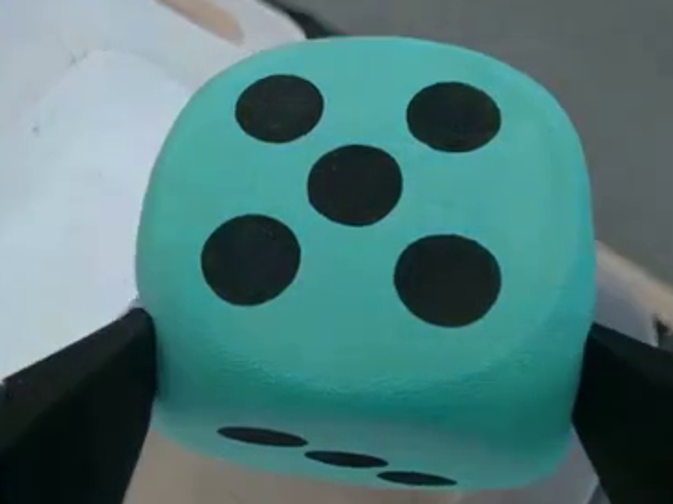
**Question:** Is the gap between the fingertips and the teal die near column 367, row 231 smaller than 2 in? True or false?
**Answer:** True.

